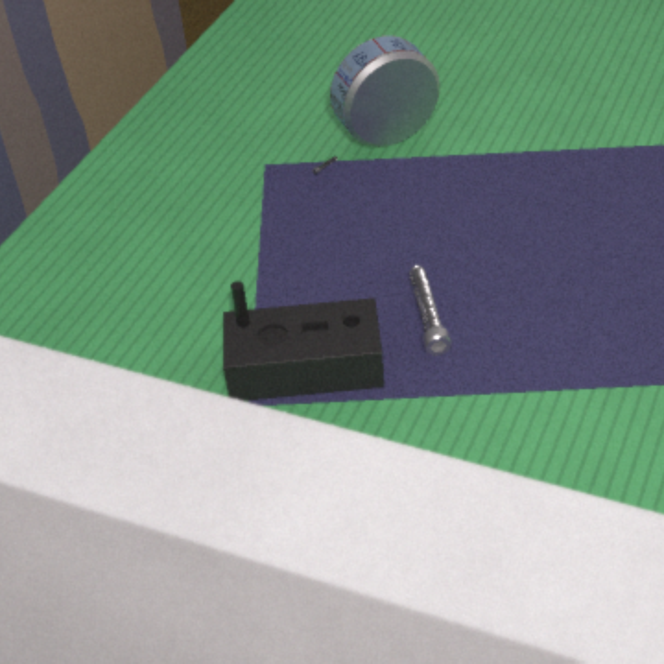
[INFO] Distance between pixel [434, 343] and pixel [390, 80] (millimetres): 247 mm
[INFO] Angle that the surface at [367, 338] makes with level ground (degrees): 0°
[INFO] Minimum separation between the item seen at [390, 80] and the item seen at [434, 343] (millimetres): 159 mm
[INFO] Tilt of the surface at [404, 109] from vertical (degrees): 0°
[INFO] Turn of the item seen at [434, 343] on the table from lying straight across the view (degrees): 82°
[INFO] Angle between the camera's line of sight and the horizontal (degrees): 43°
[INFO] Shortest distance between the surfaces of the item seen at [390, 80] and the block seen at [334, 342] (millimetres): 203 mm
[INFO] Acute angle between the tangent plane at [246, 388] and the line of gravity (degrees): 0°
